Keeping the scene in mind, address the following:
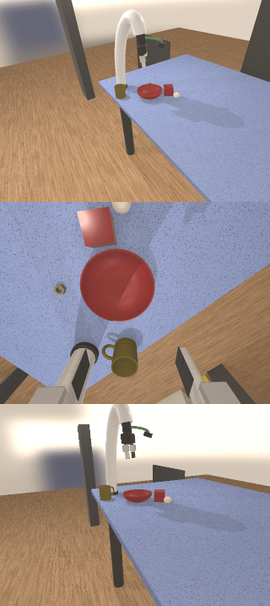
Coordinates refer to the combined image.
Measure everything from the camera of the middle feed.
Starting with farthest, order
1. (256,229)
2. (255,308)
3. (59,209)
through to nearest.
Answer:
(255,308), (256,229), (59,209)

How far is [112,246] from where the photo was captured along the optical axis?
1.095 feet

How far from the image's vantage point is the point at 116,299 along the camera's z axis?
14.88 inches

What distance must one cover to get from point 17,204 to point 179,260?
412 mm

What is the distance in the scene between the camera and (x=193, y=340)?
4.642 ft

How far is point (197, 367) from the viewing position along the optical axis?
154.6 centimetres

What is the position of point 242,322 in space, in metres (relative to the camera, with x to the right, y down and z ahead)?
(1.107, 0.196, 1.361)

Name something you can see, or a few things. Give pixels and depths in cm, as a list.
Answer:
- cube (97,227): 26.3 cm
- ball (121,203): 27.0 cm
- bowl (117,285): 36.5 cm
- nut (57,290): 36.0 cm
- mug (123,363): 41.5 cm

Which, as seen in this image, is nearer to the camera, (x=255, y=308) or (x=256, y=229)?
(x=256, y=229)

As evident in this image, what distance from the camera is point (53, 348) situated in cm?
43.3

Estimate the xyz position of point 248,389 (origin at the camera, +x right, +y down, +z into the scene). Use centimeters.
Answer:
(146.6, 112.1, 170.9)

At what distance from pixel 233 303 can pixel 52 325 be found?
4.959 feet

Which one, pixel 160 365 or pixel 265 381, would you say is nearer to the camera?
pixel 160 365

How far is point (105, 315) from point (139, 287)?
4.79 inches

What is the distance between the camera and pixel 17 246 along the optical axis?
12.79 inches

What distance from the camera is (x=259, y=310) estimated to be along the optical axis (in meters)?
1.322

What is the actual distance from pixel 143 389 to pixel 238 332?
1289 mm

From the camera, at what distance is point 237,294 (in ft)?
4.122
